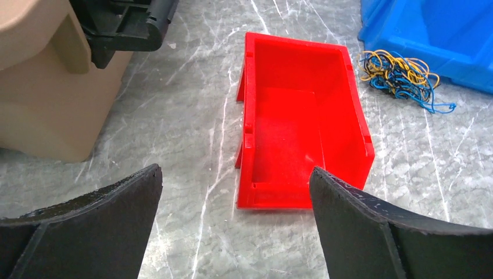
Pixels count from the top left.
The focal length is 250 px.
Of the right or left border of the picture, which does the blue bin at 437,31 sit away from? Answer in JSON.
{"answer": "left"}
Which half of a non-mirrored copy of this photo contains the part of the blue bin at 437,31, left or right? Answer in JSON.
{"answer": "right"}
